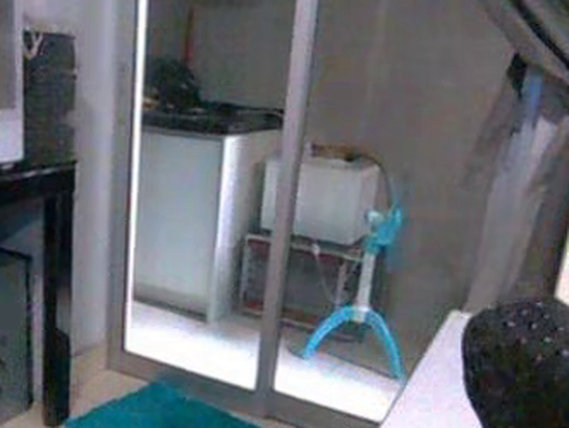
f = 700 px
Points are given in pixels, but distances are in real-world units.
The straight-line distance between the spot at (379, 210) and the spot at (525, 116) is 1.1 ft.
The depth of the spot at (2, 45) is 3.8 ft.
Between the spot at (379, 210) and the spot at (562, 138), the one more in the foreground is the spot at (562, 138).
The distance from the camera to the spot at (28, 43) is 4.0 ft.
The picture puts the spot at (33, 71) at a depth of 4.1 ft.
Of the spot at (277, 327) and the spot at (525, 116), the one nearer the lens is the spot at (525, 116).
